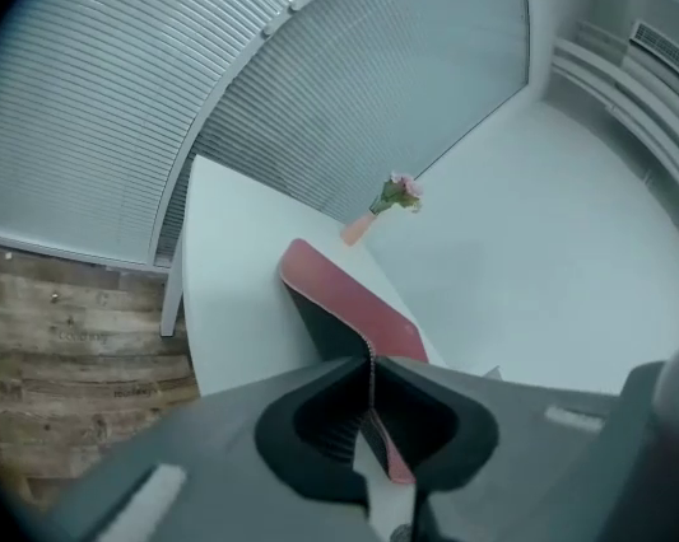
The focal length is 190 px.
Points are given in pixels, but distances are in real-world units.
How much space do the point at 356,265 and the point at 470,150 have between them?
1194 mm

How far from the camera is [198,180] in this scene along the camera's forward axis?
294 millimetres

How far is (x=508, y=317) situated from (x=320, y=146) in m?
1.422

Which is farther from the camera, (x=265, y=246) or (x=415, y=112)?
(x=415, y=112)

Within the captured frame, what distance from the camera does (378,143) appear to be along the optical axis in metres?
0.792

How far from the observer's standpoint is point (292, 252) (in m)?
0.367

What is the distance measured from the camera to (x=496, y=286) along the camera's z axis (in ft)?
3.149

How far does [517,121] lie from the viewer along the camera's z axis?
762 millimetres

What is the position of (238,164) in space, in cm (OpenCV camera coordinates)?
(-38.8, -39.1, 63.3)

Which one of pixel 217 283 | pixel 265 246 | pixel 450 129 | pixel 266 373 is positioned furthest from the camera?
pixel 450 129

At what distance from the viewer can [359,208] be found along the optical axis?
44.35 inches

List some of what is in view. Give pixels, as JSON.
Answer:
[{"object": "blinds", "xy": [212, 87]}]

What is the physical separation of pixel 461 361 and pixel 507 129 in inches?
64.33

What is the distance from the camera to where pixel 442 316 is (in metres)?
1.129

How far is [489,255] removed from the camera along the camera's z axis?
3.190 ft

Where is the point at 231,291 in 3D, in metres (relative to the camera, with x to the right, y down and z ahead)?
(-0.134, 0.027, 0.226)

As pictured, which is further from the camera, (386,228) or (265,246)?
(386,228)

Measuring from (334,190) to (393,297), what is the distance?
2.088 feet
